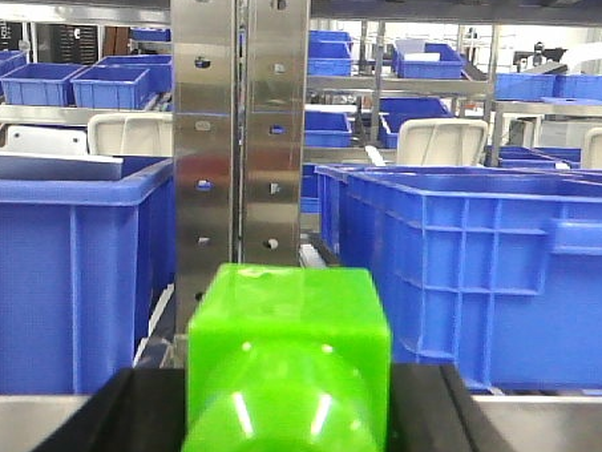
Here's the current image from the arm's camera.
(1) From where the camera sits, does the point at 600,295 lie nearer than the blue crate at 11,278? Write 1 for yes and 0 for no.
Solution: 0
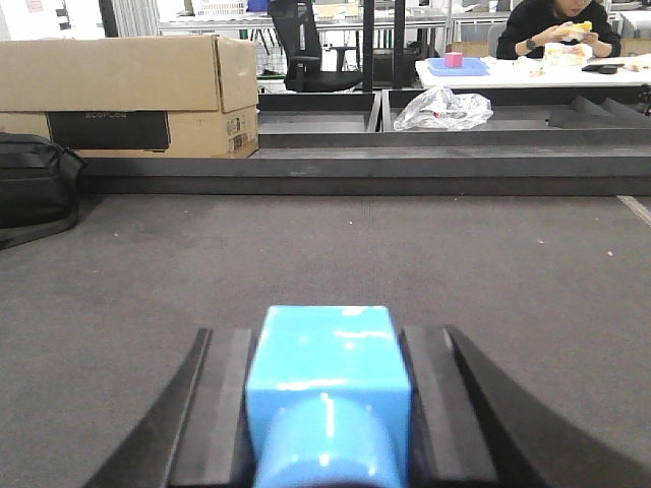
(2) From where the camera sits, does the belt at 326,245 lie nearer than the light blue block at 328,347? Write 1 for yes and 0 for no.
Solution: 0
